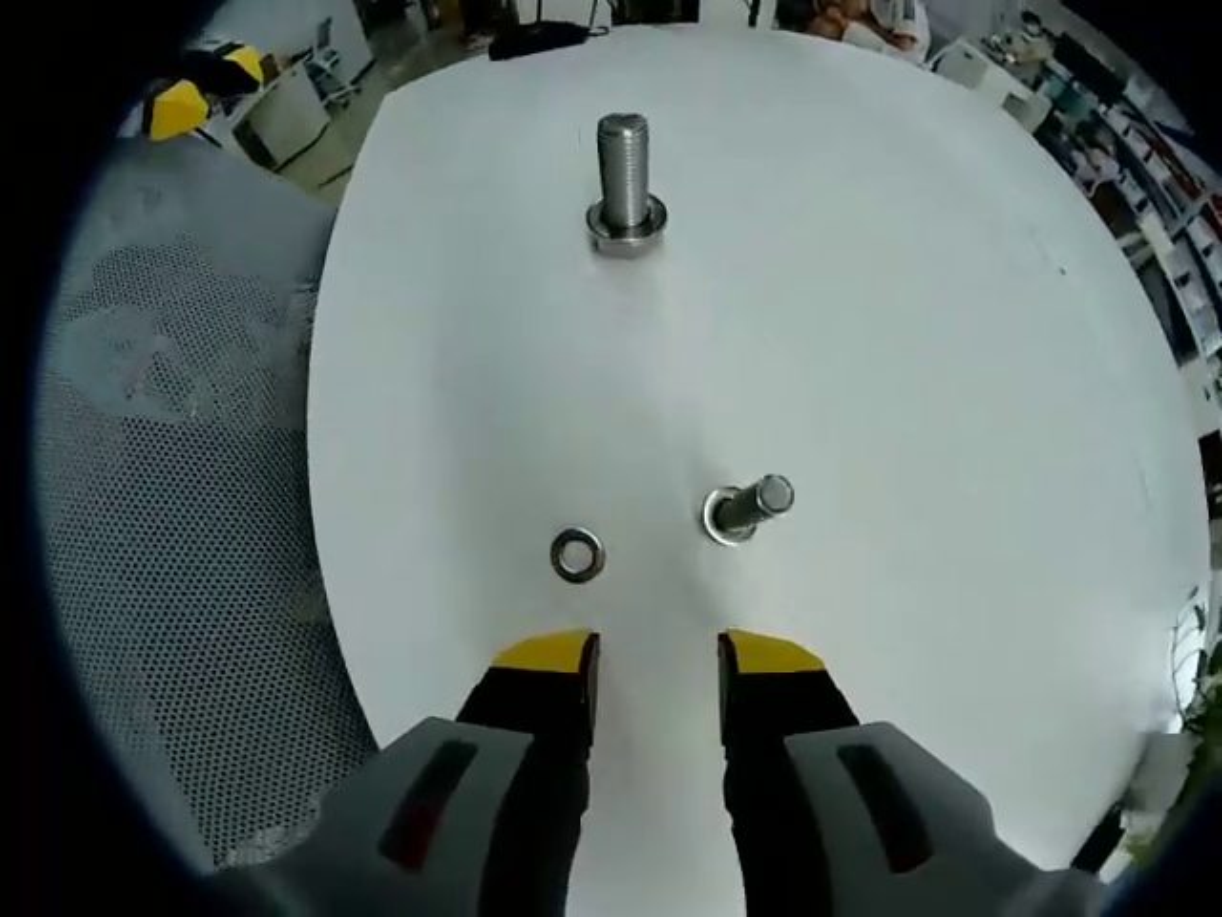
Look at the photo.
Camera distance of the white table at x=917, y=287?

0.173 meters

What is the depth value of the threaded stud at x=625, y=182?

0.134 meters

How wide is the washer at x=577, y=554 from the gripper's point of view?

0.019 meters

